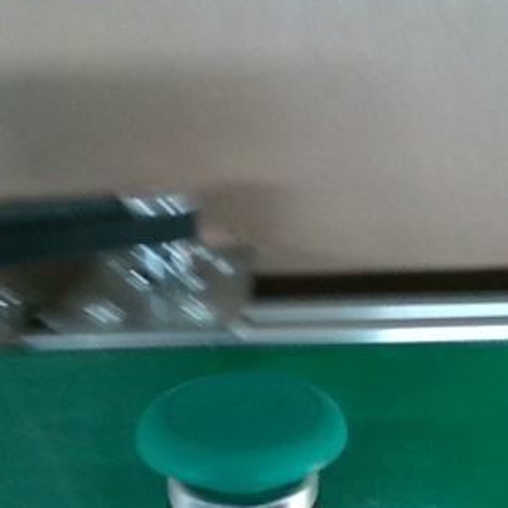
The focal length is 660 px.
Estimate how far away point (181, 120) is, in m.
0.207
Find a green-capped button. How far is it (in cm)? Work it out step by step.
Position in the image: (236, 432)
Edge pixels: (137, 432), (345, 432)
Apparent span = 345 - 137 = 208 px
Physical span ≈ 3.9 cm
Depth = focal length * physical span / apparent span = 660 * 3.9 / 208 = 12.4 cm
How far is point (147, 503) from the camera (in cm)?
18.3
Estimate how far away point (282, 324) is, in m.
0.168
